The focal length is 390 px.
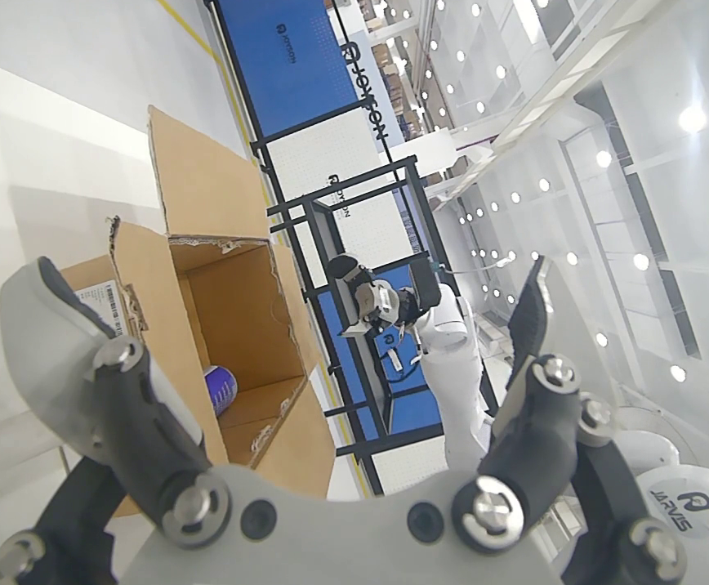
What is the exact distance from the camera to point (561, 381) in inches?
3.23

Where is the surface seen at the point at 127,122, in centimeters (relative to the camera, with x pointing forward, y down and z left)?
(168.2, -78.0, 105.5)

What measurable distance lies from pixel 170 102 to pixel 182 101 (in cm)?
18.8

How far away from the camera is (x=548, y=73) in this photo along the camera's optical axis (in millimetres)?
4369

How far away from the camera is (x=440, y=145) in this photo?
4814 millimetres

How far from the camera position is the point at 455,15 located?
4.885 m

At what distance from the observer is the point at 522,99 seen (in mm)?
4930

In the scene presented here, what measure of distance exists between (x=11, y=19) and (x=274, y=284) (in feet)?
4.898

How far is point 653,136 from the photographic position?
13.425 feet

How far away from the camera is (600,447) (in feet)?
0.276

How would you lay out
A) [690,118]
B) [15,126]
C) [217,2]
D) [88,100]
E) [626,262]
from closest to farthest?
[15,126] < [88,100] < [217,2] < [690,118] < [626,262]

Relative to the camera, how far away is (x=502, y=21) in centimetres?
439.3

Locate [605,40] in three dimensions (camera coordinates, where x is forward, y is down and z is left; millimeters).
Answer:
(3812, -2663, -2694)

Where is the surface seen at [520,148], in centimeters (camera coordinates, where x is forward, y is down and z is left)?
(567.9, -215.2, -250.4)

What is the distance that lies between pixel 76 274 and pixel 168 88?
7.649 feet

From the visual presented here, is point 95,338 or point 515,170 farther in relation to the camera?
point 515,170

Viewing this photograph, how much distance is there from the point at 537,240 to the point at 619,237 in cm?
129.1

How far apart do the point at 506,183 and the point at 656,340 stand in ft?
9.604

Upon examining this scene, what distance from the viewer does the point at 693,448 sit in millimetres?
4733

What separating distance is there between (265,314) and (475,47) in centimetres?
593.3

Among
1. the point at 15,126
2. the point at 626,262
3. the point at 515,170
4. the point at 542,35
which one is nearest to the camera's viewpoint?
the point at 15,126

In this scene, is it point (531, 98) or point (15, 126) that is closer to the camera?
point (15, 126)
